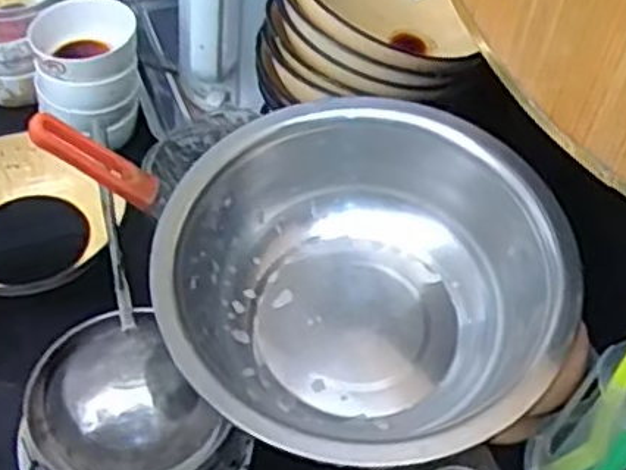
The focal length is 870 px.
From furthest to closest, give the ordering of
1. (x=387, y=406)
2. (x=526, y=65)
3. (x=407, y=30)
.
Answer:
(x=407, y=30)
(x=387, y=406)
(x=526, y=65)

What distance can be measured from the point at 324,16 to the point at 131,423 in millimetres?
341

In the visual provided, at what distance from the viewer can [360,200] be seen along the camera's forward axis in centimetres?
69.9

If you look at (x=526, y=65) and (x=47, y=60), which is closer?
(x=526, y=65)

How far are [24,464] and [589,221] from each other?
0.51m

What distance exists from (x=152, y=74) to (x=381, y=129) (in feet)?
1.64

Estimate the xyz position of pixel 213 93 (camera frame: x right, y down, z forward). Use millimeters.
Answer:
(-110, -157, 953)

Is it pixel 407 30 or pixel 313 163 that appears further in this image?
pixel 407 30

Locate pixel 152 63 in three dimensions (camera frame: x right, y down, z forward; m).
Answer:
(-0.204, -0.218, 1.086)

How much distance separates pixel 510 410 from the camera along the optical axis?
0.53m

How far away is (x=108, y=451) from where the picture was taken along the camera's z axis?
2.099 feet

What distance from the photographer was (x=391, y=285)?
27.66 inches

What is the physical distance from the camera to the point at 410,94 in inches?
27.37

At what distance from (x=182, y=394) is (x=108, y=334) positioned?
0.07m

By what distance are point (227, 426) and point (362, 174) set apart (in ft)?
0.72

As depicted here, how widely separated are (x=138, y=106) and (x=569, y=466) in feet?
1.76

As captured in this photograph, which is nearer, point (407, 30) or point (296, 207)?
point (296, 207)

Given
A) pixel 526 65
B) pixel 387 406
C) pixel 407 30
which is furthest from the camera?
pixel 407 30

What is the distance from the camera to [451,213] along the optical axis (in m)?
0.66

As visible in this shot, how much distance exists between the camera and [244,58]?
2.995ft

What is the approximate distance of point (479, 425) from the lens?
20.88 inches

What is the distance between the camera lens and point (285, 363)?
665 mm

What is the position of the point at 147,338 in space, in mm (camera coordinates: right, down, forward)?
(-128, 80, 671)
